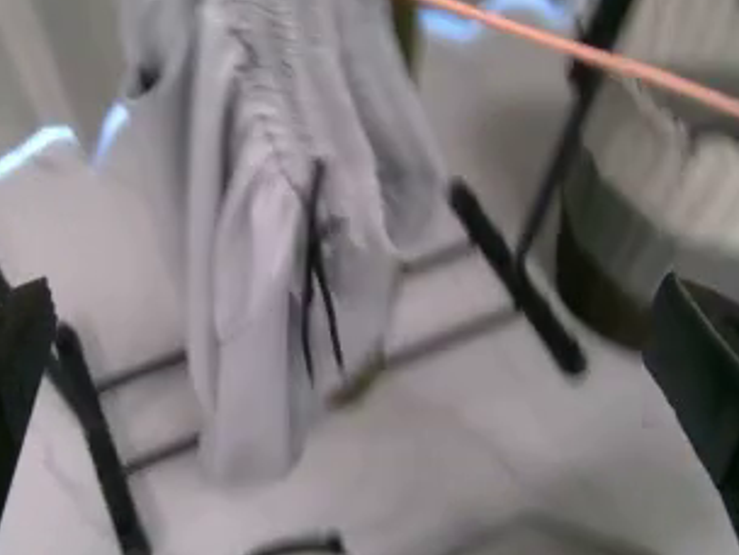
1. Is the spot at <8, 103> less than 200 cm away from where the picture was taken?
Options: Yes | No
Yes
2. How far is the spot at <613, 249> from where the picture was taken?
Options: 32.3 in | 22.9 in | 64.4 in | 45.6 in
45.6 in
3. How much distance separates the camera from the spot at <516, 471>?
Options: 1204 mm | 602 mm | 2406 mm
1204 mm
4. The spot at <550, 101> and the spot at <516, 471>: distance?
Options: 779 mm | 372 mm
779 mm
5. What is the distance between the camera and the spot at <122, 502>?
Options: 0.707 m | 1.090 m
1.090 m
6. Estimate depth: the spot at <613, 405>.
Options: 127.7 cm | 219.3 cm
127.7 cm
